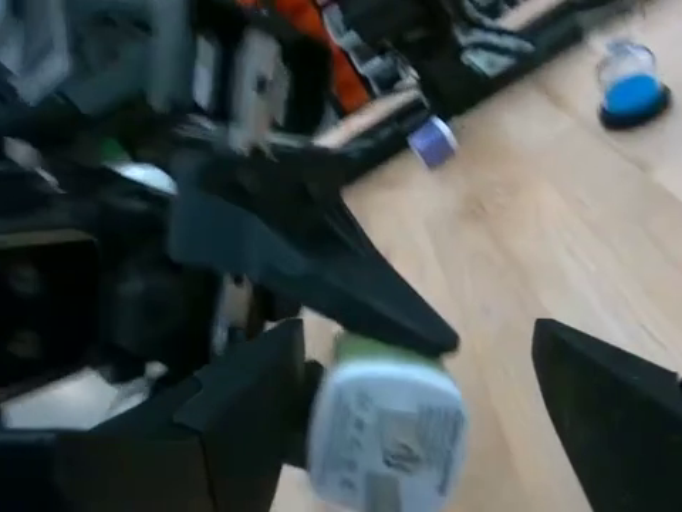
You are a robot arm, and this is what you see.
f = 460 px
Prompt: I'd like the distance from the camera to pixel (503, 265). (Unit: cm) Number only.
Response: 29.0

Prompt: Is pixel (442, 380) further away from the camera than pixel (468, 26)?
Response: No.

Prompt: distance camera pixel (425, 359)
(Unit: cm) Number only.
Response: 10.0

Prompt: which is nearer, pixel (449, 252) or pixel (179, 40)
Response: pixel (179, 40)

Prompt: Let me know the depth of pixel (264, 231). (Unit: cm) Number only.
Response: 12.2

Prompt: What distance separates pixel (442, 380) from pixel (179, 40)? (Unit: cm) Number only.
Response: 10.6

Prompt: Can you measure pixel (468, 26) to pixel (425, 359)? (Unit: cm) Number only.
Response: 46.3

